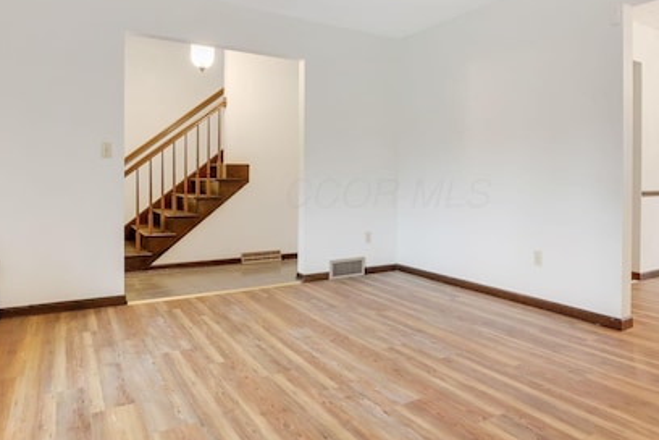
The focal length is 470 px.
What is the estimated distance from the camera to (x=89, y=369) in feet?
8.73

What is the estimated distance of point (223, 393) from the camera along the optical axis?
7.56ft

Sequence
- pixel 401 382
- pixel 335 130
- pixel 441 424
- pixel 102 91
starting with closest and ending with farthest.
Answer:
pixel 441 424
pixel 401 382
pixel 102 91
pixel 335 130

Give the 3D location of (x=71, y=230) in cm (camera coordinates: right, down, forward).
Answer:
(-188, 6, 379)

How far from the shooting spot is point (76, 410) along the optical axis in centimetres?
221

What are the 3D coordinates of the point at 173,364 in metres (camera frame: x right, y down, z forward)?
(-0.81, 0.76, 2.69)

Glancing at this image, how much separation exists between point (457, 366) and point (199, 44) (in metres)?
3.29

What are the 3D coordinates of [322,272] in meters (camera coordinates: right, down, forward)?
(-0.05, 0.51, 4.76)

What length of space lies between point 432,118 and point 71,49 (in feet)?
10.1

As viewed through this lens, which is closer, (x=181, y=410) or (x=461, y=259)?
(x=181, y=410)

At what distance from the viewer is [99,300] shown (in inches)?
153

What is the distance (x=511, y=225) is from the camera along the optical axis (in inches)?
150

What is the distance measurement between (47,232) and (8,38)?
4.51 feet

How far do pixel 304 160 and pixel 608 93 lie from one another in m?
2.71

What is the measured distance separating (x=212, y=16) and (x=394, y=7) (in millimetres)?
1580

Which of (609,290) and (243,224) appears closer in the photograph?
(609,290)

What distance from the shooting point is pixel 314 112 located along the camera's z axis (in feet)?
15.2

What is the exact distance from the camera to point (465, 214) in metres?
4.28

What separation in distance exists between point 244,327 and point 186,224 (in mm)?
2631

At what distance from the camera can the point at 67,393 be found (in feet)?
7.81

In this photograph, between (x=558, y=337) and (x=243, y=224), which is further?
(x=243, y=224)

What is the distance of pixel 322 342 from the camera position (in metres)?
2.97

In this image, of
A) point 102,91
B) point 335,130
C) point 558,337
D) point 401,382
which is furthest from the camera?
point 335,130
